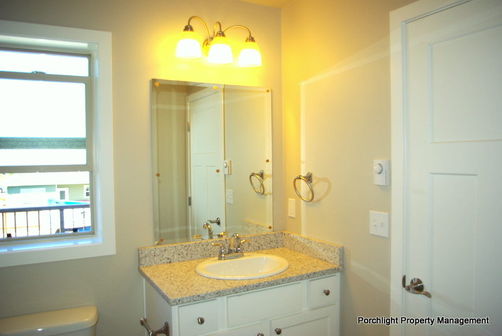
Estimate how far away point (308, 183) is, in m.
2.17
